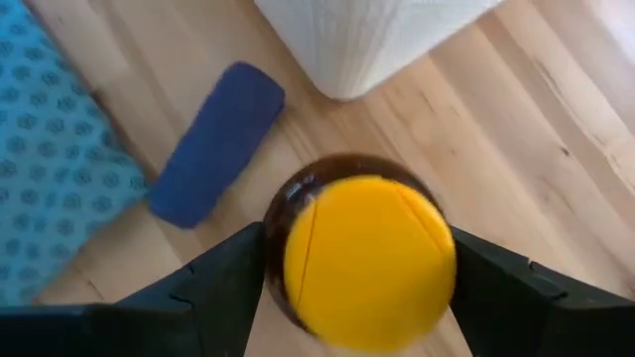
**Can you tell how far the yellow cap near column 367, row 249 is from the camera?
A) 4.1 cm B) 9.0 cm**
B

